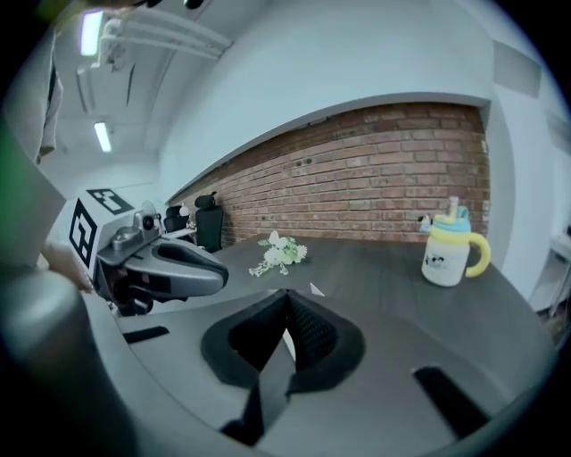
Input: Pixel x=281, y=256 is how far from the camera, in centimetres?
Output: 46.7 cm
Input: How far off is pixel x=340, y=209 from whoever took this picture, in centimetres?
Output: 74.8 cm
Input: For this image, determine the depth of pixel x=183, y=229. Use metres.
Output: 1.750 m
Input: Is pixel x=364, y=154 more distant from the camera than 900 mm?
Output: Nope
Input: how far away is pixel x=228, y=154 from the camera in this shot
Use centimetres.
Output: 101.4 cm
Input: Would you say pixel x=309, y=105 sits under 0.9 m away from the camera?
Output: Yep
